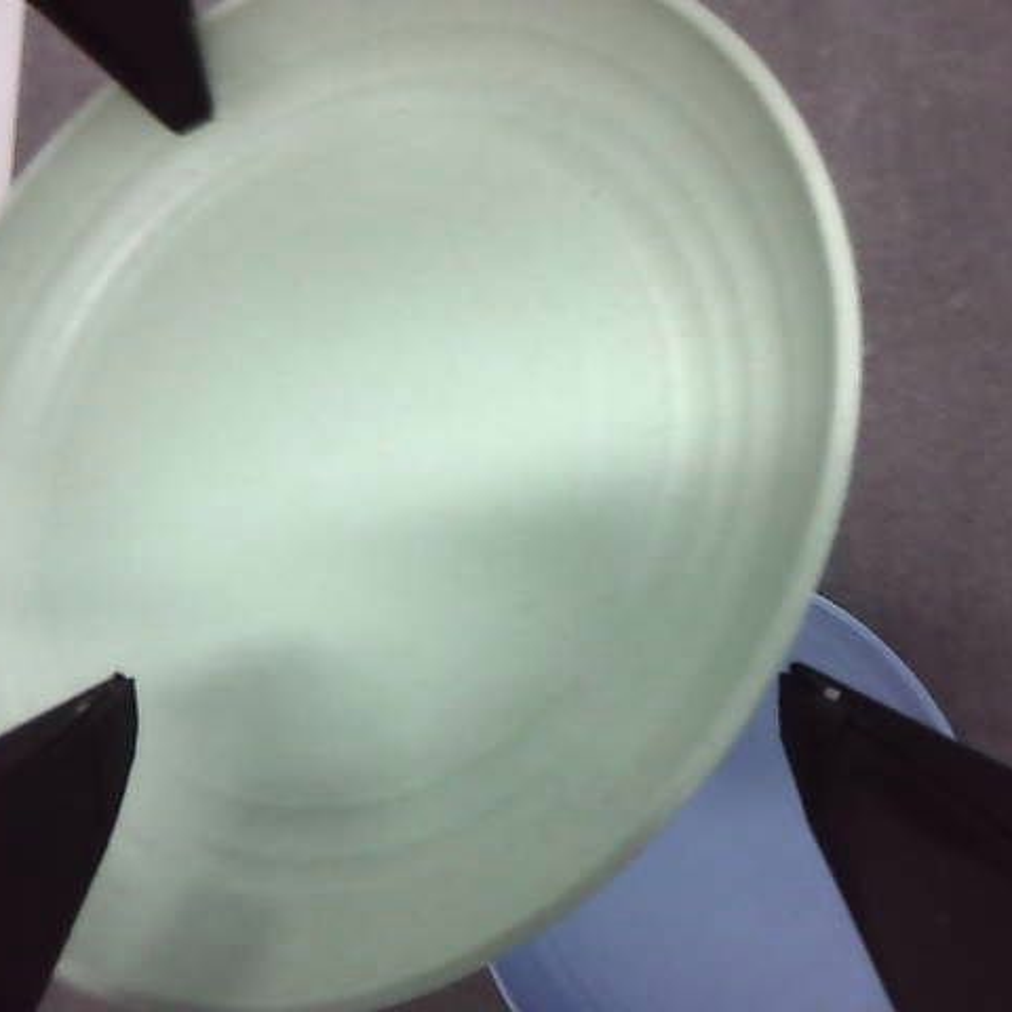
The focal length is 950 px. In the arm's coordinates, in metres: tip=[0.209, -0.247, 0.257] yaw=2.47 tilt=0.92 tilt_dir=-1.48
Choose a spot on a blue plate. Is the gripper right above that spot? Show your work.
Blue plate: pixel (728, 916)
Spot straight below the gripper: (563, 707)
Error right in the image: about -0.092 m (as if seen from straight overhead; perspective puts the point's pixel right of the landing spot)
Error up in the image: about -0.063 m
Image right, in the arm's axes = (cos(yaw), sin(yaw)) = (cos(2.47), sin(2.47)) = (-0.783, 0.622)
Image up, in the arm's axes = (-sin(yaw), cos(yaw)) = (-0.622, -0.783)
Move = error right * image right + error up * image up = -0.092 * (-0.783, 0.622) + (-0.063) * (-0.622, -0.783) = (0.111, -0.008) m
Goal = tip + move = (0.209, -0.247) + (0.111, -0.008) = (0.320, -0.255) m
Length of the move = sqrt(0.111^2 + (-0.008)^2) = 0.111 m
Lined up (within 0.02 m)? 0.111 >= 0.02, so no
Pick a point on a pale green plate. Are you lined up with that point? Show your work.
Pale green plate: pixel (395, 416)
Spot straight below the gripper: (563, 707)
Error right in the image: about -0.033 m
Error up in the image: about 0.054 m
Image right, in the arm's axes = (cos(yaw), sin(yaw)) = (cos(2.47), sin(2.47)) = (-0.783, 0.622)
Image up, in the arm's axes = (-sin(yaw), cos(yaw)) = (-0.622, -0.783)
Move = error right * image right + error up * image up = -0.033 * (-0.783, 0.622) + 0.054 * (-0.622, -0.783) = (-0.008, -0.063) m
Goal = tip + move = (0.209, -0.247) + (-0.008, -0.063) = (0.201, -0.310) m
Length of the move = sqrt((-0.008)^2 + (-0.063)^2) = 0.064 m
Lined up (within 0.02 m)? 0.064 >= 0.02, so no
